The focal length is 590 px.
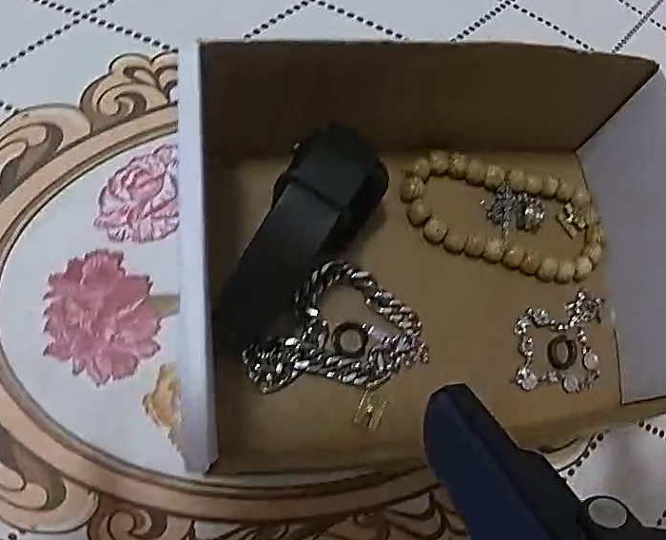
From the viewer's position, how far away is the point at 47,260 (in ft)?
0.656

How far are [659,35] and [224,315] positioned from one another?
306mm

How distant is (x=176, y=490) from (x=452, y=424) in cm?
11.9

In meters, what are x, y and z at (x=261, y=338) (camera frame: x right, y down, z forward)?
(-0.025, 0.024, 0.203)

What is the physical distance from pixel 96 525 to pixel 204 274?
11.0 centimetres

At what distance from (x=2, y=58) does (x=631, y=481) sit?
336mm

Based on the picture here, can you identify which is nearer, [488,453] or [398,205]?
[488,453]

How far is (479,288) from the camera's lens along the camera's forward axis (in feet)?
0.744

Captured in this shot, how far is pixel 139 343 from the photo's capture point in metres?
0.199

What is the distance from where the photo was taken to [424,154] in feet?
0.764

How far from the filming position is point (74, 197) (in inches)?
8.20

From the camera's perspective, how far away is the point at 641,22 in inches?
11.66

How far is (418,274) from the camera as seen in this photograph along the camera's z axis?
0.224 m

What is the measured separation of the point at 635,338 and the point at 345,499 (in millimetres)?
132

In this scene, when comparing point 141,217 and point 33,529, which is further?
point 141,217

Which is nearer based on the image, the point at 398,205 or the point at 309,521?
the point at 309,521

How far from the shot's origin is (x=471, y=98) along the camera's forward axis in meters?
0.203

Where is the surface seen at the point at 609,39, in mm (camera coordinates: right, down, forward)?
(163, -120, 285)

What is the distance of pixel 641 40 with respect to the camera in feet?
0.955

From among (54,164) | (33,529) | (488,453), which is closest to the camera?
(488,453)

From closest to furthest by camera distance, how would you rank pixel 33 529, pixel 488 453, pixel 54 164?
1. pixel 488 453
2. pixel 33 529
3. pixel 54 164

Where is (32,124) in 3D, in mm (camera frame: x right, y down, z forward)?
(-123, -60, 213)

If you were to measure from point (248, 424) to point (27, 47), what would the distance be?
0.620 feet
